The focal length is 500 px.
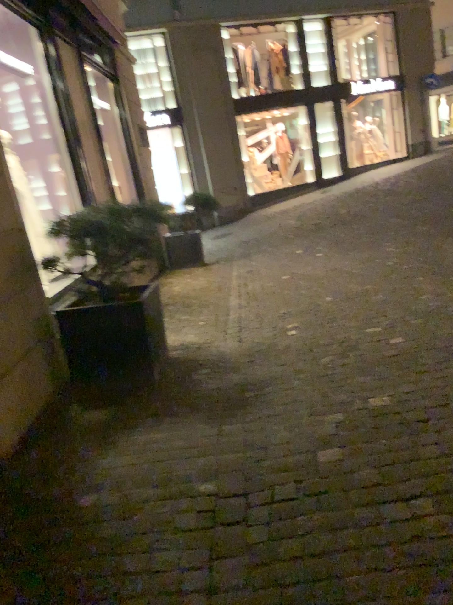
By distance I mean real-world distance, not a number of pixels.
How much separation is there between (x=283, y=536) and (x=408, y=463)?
1.97ft

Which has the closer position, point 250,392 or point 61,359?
point 250,392

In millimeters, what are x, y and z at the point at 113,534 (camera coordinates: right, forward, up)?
(-436, 1950, -924)

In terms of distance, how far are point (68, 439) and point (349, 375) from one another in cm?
165

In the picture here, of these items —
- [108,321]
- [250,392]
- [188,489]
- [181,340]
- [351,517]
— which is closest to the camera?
[351,517]

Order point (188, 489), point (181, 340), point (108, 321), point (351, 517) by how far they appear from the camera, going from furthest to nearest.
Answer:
1. point (181, 340)
2. point (108, 321)
3. point (188, 489)
4. point (351, 517)

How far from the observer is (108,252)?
11.0ft

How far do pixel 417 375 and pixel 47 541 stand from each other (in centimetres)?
197

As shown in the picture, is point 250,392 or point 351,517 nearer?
point 351,517

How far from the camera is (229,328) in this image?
449 centimetres

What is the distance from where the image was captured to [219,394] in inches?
123

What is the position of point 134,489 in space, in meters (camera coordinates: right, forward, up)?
(-0.41, 2.24, -0.86)

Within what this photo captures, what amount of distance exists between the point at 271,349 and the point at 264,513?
73.7 inches

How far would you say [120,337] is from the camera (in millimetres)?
3402

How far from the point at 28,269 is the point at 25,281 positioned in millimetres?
101

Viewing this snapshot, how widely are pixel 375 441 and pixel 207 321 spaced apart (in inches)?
109

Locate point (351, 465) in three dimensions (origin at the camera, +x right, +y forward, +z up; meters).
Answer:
(0.52, 2.08, -0.70)

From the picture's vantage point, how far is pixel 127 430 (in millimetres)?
2828

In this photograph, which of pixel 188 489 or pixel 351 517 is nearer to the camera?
pixel 351 517

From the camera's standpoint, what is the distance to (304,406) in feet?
8.91

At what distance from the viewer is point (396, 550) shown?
1599mm

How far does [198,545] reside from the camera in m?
1.82

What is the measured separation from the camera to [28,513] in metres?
2.19
